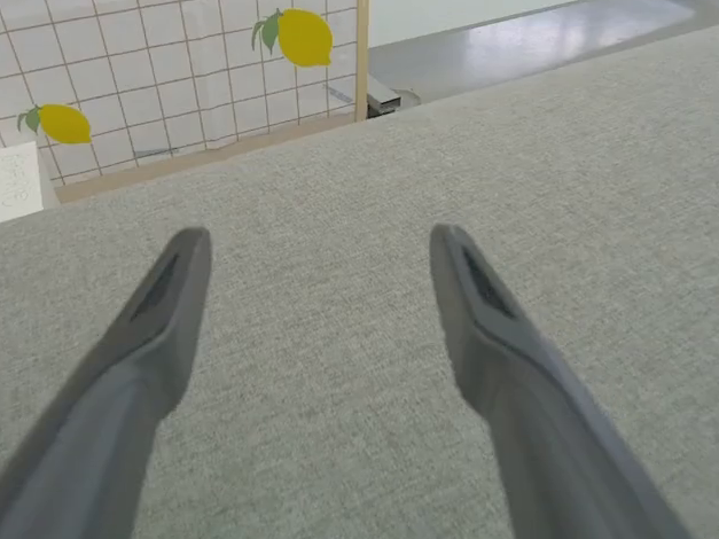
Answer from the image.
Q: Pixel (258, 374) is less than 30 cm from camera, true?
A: yes
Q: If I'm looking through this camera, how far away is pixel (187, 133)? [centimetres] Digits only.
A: 75.2
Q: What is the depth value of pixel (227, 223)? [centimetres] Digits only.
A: 22.4
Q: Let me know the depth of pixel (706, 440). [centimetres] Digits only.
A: 15.5
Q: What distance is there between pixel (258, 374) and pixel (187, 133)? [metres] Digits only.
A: 0.661
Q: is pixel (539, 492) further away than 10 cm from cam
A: no
